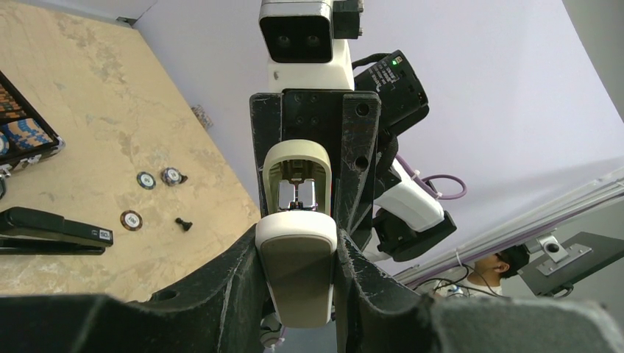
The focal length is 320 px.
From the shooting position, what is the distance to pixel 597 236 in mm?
750

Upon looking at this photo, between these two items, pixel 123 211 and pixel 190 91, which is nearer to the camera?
pixel 123 211

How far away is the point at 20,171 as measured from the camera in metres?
0.445

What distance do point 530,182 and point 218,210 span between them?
809mm

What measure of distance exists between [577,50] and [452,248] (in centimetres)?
57.0

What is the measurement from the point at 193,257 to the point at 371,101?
1.869ft

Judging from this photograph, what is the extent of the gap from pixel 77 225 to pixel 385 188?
416 millimetres

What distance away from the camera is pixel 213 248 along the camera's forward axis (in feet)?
2.296

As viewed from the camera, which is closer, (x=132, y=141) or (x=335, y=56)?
(x=335, y=56)

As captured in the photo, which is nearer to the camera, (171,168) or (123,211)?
(123,211)

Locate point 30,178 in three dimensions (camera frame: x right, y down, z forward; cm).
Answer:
(-41.5, -0.1, 45.2)

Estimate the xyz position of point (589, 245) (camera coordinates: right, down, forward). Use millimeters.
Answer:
(640, 155, 733)

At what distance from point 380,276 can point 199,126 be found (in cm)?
89.6

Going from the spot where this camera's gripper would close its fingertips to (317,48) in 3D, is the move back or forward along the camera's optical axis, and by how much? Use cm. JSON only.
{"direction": "forward", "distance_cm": 4.5}

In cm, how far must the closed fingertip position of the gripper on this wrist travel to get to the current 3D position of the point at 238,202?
74.6

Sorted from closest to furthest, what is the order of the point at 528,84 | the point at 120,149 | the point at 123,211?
the point at 123,211 → the point at 120,149 → the point at 528,84

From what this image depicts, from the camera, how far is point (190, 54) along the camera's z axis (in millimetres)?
889

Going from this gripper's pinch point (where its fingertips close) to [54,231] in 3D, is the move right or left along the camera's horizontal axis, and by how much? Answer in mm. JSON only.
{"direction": "left", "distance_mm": 321}

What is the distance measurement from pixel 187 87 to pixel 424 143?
694 millimetres

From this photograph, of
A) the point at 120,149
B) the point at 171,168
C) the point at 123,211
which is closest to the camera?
the point at 123,211

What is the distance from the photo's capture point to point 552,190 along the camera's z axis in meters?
0.822

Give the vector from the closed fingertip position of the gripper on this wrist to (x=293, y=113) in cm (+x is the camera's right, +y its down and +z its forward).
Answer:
(-0.8, -6.7, 5.8)

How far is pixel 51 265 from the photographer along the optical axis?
1.385 feet

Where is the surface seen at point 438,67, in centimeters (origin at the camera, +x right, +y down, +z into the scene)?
(30.6, -28.3, 79.5)

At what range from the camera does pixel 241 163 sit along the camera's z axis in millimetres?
944

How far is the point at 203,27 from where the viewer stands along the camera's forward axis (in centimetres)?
86.1

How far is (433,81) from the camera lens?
2.643 ft
